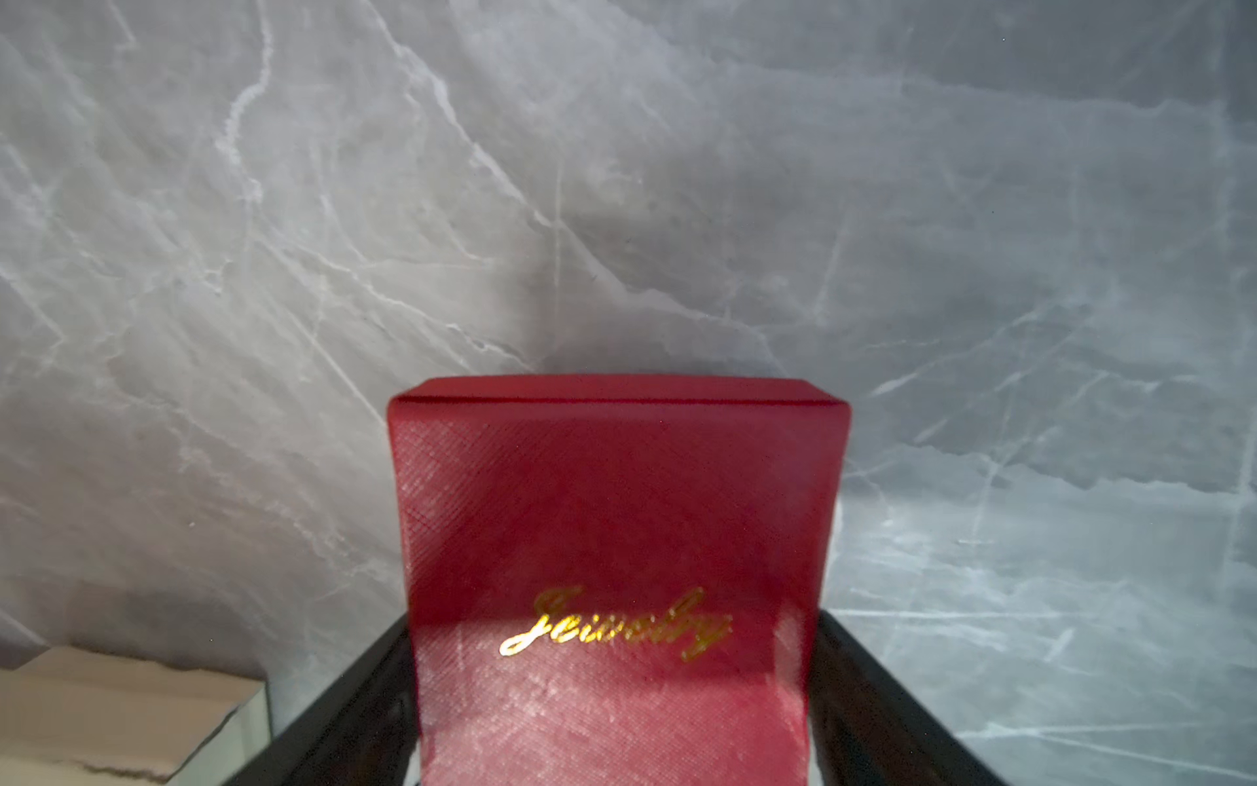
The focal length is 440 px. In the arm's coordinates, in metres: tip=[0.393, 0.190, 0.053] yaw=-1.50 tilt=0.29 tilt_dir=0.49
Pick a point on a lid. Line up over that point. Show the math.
Lid: pixel (612, 529)
Going straight down, the gripper lands at: (617, 635)
Offset right in the picture: about 0.000 m
Offset up in the picture: about 0.029 m
Picture right, in the arm's axes = (cos(yaw), sin(yaw)) = (cos(-1.50), sin(-1.50)) = (0.071, -0.997)
Picture up, in the arm's axes = (-sin(yaw), cos(yaw)) = (0.997, 0.071)
Move = offset right * picture right + offset up * picture up = 0.000 * (0.071, -0.997) + 0.029 * (0.997, 0.071) = (0.029, 0.002) m
New position = tip + move = (0.393, 0.190) + (0.029, 0.002) = (0.422, 0.192) m
Length of the move = sqrt(0.029^2 + 0.002^2) = 0.029 m
Lined up before moving (within 0.02 m)? 0.029 >= 0.02, so no
